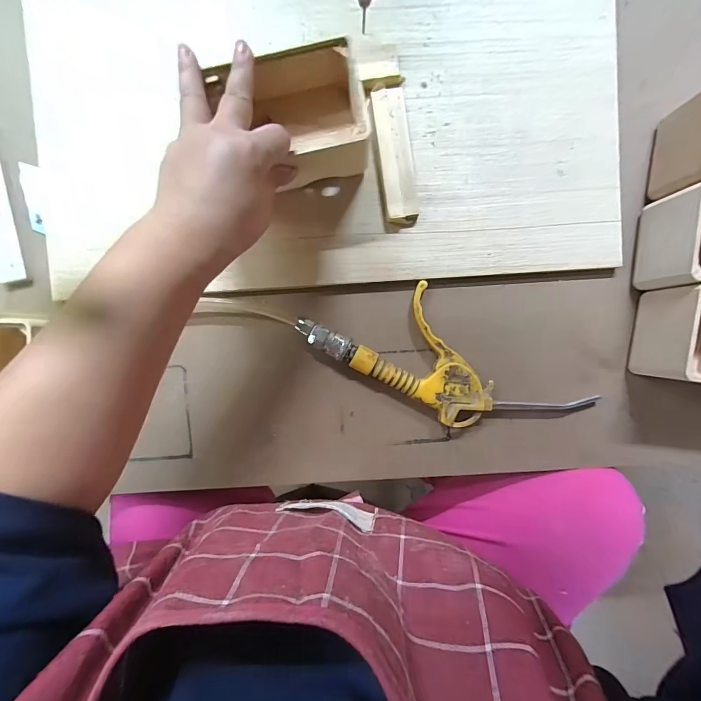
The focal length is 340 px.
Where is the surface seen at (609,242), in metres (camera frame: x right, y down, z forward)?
(0.222, -0.093, 0.292)

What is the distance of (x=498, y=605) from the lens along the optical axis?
0.157 metres

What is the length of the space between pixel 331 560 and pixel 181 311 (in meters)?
0.155

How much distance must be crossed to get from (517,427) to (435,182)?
229 millimetres

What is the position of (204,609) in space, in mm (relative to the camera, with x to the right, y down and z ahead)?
(-52, 93, 122)

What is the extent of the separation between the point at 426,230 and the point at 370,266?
0.057m

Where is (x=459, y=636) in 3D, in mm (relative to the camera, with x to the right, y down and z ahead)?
(47, 123, 146)

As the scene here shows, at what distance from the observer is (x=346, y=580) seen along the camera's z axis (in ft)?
0.449

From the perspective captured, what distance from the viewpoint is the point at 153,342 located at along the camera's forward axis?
192mm

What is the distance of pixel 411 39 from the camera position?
0.287m

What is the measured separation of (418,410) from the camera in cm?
30.9

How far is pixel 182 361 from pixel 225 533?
17.2 centimetres

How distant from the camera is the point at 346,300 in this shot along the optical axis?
0.306 meters

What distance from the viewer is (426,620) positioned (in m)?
0.157

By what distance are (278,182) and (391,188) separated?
0.094 meters

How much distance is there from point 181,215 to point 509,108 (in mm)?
279

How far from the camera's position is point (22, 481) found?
15.5 cm

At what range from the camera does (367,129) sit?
0.773ft
